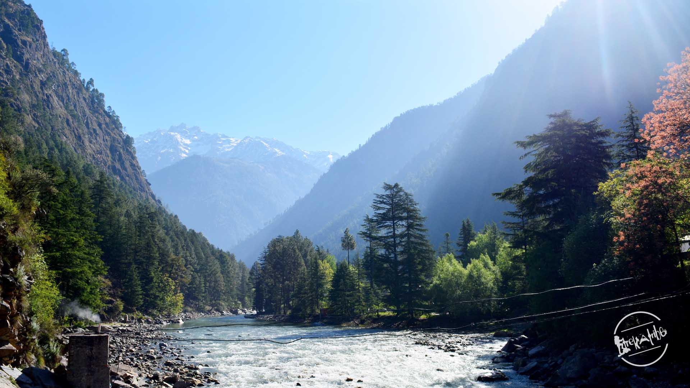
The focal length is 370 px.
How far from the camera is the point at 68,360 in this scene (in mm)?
13844

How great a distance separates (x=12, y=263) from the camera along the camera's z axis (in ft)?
55.5

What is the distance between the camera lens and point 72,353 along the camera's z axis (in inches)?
547

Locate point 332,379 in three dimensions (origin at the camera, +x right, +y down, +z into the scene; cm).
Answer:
(-73, 1087, 2195)

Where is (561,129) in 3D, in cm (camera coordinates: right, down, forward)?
(1869, -561, 3241)

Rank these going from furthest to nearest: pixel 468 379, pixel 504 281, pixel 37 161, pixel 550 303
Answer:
1. pixel 37 161
2. pixel 504 281
3. pixel 550 303
4. pixel 468 379

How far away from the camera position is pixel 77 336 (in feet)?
45.2

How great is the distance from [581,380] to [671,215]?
8.75 metres

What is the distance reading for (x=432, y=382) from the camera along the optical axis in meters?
21.0

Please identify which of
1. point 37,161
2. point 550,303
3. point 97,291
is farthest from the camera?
point 37,161

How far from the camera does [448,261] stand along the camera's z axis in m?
69.6

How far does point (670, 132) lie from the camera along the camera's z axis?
48.0 feet

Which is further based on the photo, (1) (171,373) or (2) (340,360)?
(2) (340,360)

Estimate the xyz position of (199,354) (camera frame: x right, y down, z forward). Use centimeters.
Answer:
(-1213, 1342, 3134)

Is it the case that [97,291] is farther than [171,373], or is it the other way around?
[97,291]

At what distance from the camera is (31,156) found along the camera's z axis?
2616 inches

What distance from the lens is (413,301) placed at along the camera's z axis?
173ft

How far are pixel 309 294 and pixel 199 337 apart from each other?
2955cm

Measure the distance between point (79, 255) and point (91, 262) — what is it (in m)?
9.10

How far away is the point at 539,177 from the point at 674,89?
1749 centimetres

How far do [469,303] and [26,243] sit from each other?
43.8 meters

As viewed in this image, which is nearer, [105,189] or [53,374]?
[53,374]

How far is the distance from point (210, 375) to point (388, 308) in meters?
37.7
